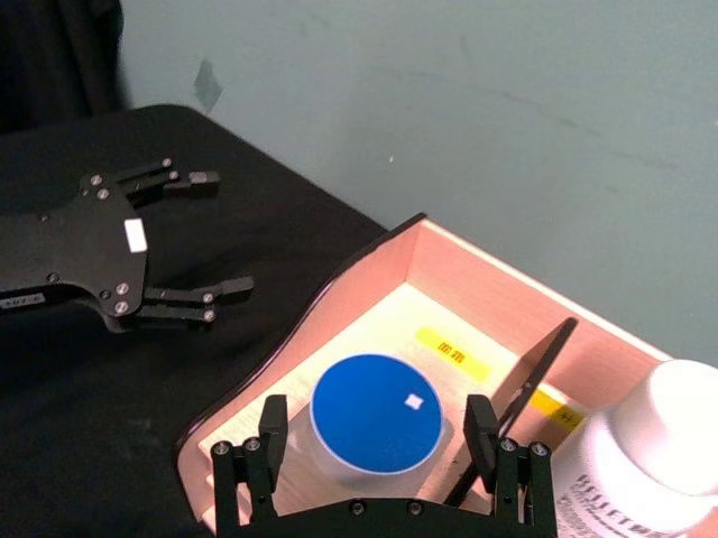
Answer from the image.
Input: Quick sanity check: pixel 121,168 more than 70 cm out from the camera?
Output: no
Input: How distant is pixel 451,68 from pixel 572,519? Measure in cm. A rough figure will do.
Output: My estimate is 34 cm.
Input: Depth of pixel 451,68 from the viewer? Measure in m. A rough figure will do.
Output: 0.38 m, roughly.
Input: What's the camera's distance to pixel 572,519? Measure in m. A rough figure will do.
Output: That's 0.16 m.
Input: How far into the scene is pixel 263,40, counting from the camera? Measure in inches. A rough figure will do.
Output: Its depth is about 20 in.
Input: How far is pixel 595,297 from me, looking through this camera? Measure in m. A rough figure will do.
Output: About 0.38 m.
